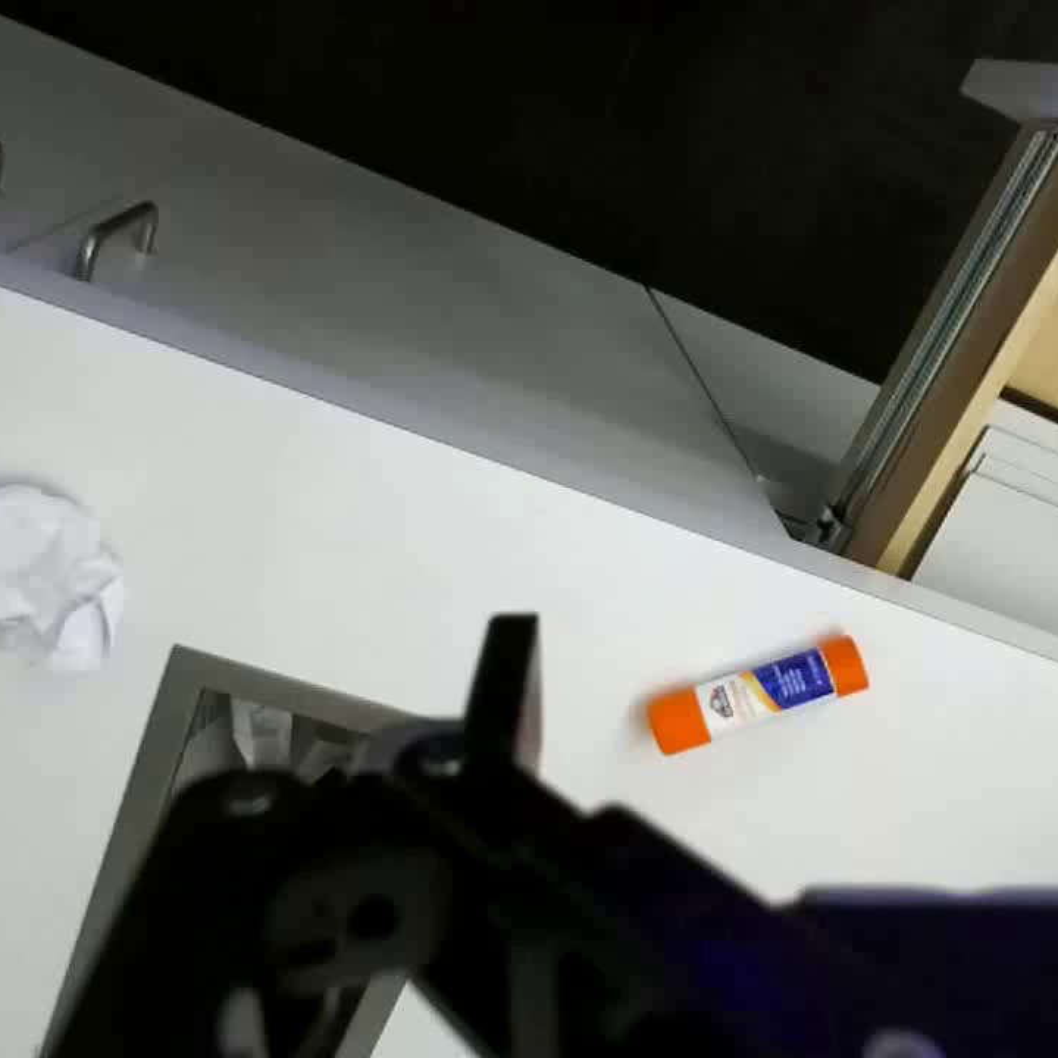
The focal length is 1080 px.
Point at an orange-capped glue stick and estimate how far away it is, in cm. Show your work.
Pixel: (763, 695)
Edges: (653, 729), (859, 659)
Size in the image = sqrt((859 - 653)^2 + (729 - 659)^2) = 218 px
Real size ≈ 10.2 cm
Distance = focal length * real size / size in the image = 1080 * 10.2 / 218 = 50.5 cm
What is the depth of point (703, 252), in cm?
126.8
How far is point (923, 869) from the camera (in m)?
0.586
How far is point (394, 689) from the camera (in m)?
0.507
